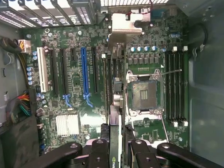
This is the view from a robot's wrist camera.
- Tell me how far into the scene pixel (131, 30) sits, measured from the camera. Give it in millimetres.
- 117 millimetres
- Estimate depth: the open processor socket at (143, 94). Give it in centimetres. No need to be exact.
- 31 centimetres
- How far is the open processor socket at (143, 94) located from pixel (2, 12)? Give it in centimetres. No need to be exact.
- 27 centimetres
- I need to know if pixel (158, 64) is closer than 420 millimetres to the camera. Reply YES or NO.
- YES
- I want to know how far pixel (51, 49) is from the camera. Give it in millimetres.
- 294 millimetres
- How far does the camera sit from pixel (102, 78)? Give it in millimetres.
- 307 millimetres
